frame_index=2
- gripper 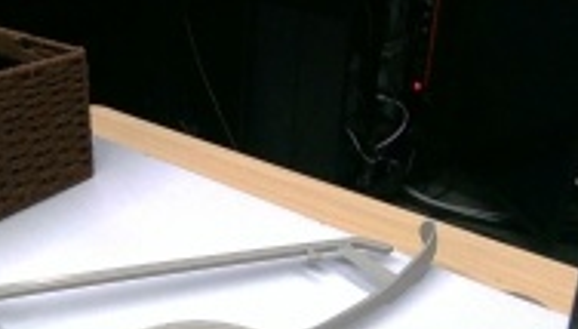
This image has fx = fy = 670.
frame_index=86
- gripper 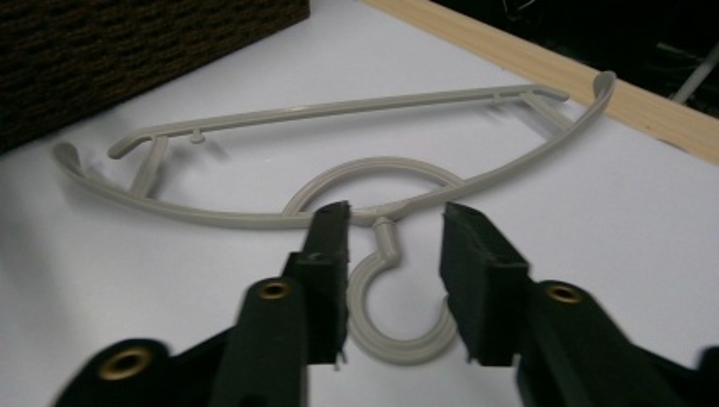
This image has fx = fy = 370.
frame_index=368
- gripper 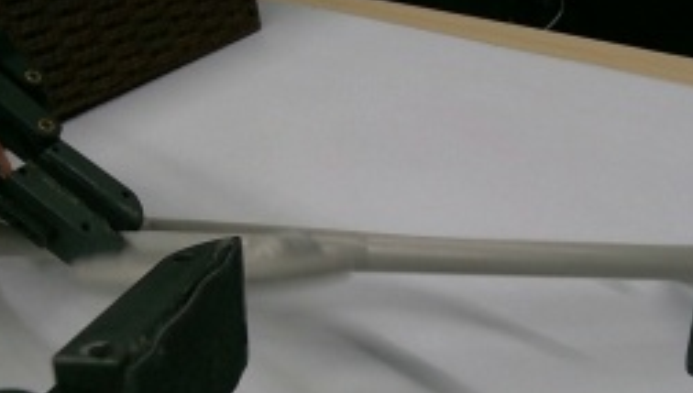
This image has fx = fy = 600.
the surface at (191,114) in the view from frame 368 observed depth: 0.4 metres.
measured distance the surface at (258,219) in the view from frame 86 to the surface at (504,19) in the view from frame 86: 1.5 metres.
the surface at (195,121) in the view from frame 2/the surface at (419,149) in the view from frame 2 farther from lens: The surface at (419,149) in the view from frame 2.
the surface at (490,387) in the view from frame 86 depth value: 0.2 metres.
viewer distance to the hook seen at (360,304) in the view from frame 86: 0.2 metres.
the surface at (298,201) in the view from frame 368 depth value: 0.3 metres.
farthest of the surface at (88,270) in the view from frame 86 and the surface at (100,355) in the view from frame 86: The surface at (88,270) in the view from frame 86.
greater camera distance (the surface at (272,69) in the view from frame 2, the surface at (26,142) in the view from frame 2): The surface at (272,69) in the view from frame 2.
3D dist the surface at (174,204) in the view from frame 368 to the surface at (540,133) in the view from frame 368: 0.2 metres.
